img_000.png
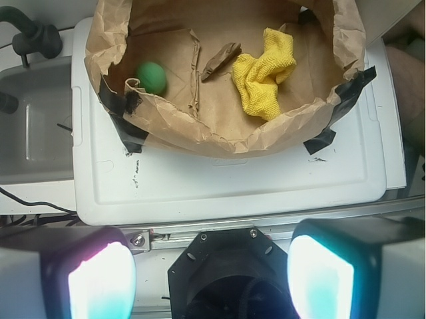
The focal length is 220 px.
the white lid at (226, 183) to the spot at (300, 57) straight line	19.5 centimeters
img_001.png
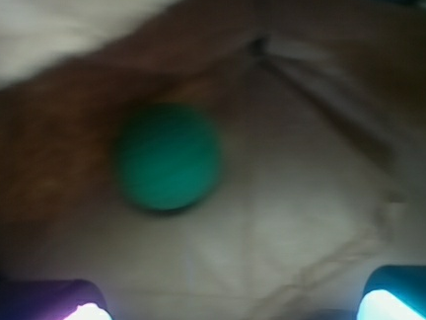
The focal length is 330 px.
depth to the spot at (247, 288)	12.6 centimeters
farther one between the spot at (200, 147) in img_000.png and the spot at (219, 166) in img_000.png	the spot at (219, 166) in img_000.png
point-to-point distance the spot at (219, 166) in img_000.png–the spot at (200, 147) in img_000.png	11.9 centimeters
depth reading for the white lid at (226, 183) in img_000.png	28.2 centimeters
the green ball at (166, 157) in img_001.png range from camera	13.3 centimeters
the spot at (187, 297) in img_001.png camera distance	12.8 centimeters
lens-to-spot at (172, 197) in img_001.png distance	13.0 centimeters
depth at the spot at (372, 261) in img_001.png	12.4 centimeters
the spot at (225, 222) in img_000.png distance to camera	27.5 centimeters
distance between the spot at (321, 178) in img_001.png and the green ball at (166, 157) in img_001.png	6.5 centimeters
